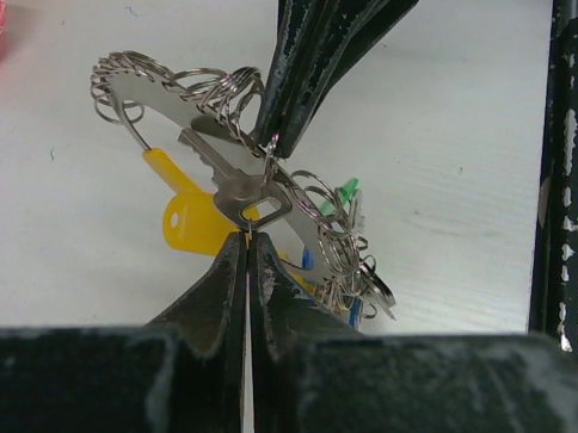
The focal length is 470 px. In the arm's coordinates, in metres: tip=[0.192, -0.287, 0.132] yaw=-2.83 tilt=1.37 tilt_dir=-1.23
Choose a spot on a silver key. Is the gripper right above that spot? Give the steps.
Silver key: pixel (241, 191)
Spot straight below the gripper: (284, 318)
Error right in the image ≈ -0.001 m
Error up in the image ≈ 0.014 m
Image right, in the arm's axes = (cos(yaw), sin(yaw)) = (cos(-2.83), sin(-2.83)) = (-0.952, -0.307)
Image up, in the arm's axes = (-sin(yaw), cos(yaw)) = (0.307, -0.952)
Move = error right × image right + error up × image up = -0.001 × (-0.952, -0.307) + 0.014 × (0.307, -0.952) = (0.005, -0.013) m
Goal = tip + move = (0.192, -0.287) + (0.005, -0.013) = (0.197, -0.300) m
Length of the move = √(0.005² + (-0.013)²) = 0.014 m
Lined up (within 0.02 m)? 0.014 < 0.02, so yes
